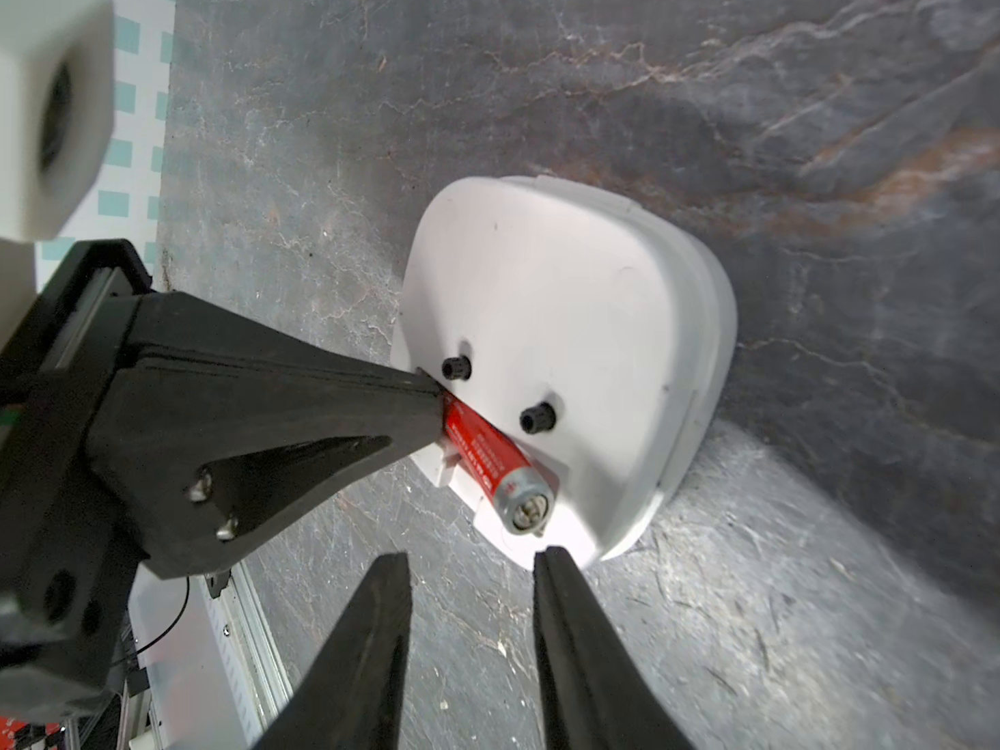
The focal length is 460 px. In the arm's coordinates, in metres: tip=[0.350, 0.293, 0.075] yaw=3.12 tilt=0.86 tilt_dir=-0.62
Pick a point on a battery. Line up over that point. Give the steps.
Battery: at (514, 486)
Where the gripper would land: (549, 542)
Offset right in the picture ~ -0.005 m
Offset up in the picture ~ 0.014 m
Picture right, in the arm's axes = (cos(yaw), sin(yaw)) = (cos(3.12), sin(3.12)) = (-1.000, 0.022)
Picture up, in the arm's axes = (-sin(yaw), cos(yaw)) = (-0.022, -1.000)
Move = offset right * picture right + offset up * picture up = -0.005 * (-1.000, 0.022) + 0.014 * (-0.022, -1.000) = (0.005, -0.014) m
Target = tip + move = (0.350, 0.293) + (0.005, -0.014) = (0.355, 0.279) m
Distance to move = sqrt(0.005**2 + (-0.014)**2) = 0.015 m
Lined up before the move (within 0.02 m)? 0.015 < 0.02, so yes
